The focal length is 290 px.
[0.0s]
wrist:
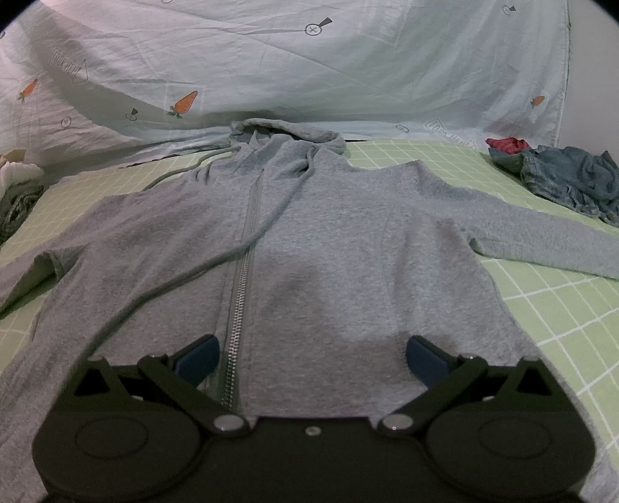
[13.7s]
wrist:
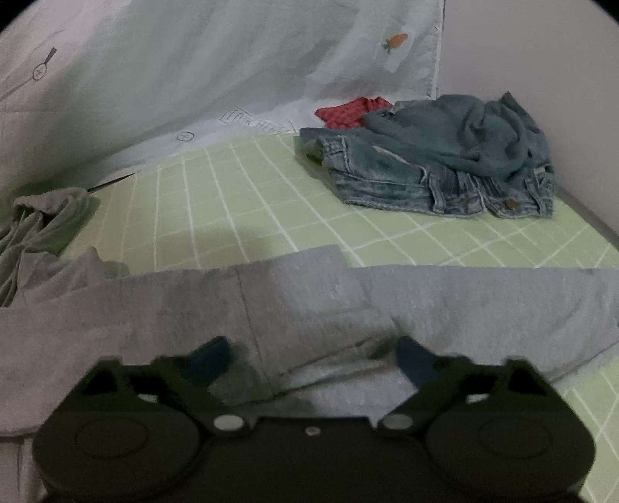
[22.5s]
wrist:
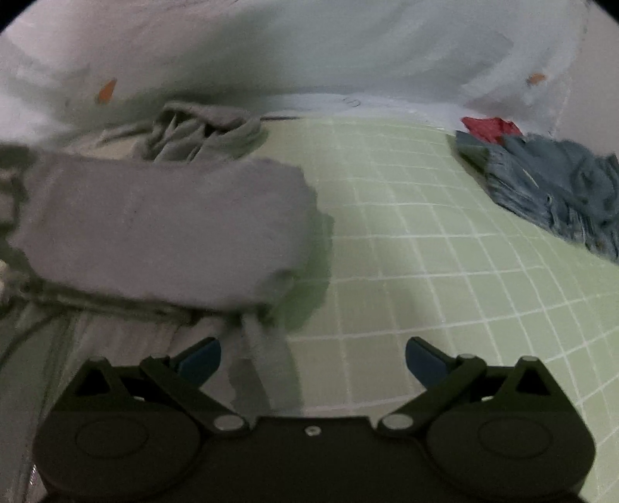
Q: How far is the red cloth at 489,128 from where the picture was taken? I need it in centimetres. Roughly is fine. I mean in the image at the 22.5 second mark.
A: 45 centimeters
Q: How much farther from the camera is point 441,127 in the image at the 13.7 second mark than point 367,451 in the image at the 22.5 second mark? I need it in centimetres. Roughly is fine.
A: 33 centimeters
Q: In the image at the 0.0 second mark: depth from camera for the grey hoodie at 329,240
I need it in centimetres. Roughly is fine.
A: 23 centimeters
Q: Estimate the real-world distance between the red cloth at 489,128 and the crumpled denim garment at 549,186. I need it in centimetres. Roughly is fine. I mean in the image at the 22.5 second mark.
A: 20 centimeters
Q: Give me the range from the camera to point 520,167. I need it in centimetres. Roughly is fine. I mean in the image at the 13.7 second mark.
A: 29 centimeters
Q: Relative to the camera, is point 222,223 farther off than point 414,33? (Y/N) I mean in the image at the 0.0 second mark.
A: N
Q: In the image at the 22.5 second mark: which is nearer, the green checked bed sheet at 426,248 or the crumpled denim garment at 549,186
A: the green checked bed sheet
